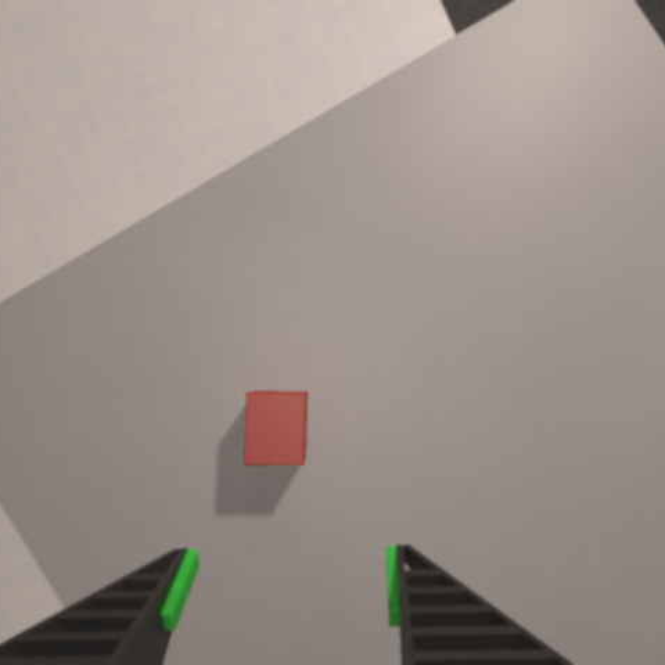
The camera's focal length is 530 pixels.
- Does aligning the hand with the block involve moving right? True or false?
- False
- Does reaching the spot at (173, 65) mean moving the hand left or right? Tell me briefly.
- Going by the photo, left.
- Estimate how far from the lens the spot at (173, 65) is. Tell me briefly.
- 27.2 cm or so.
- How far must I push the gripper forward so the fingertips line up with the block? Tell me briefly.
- The block: 10.1 cm.
